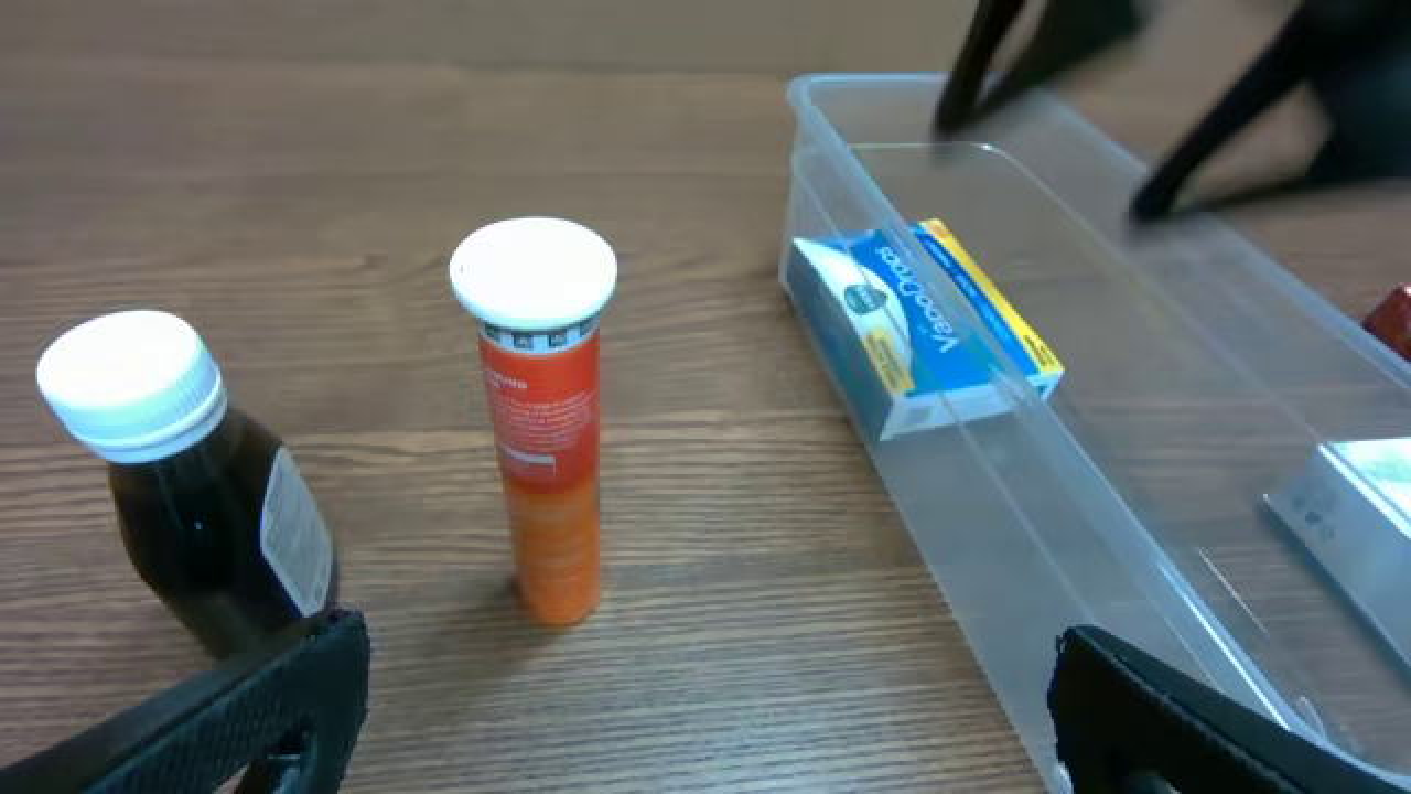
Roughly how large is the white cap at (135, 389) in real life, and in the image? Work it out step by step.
Real span ~ 3.3 cm
Edge pixels: (93, 321), (173, 450)
Span in pixels = sqrt((173 - 93)**2 + (450 - 321)**2) = 152 px
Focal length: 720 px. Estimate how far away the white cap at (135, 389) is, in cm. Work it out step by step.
Depth = focal length * real span / span in pixels = 720 * 3.3 / 152 = 15.6 cm
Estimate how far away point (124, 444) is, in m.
0.151
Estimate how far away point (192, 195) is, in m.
0.389
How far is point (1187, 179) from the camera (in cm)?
25.3
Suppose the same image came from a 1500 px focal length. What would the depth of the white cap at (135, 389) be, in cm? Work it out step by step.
Depth = focal length * real span / span in pixels = 1500 * 3.3 / 152 = 32.6 cm
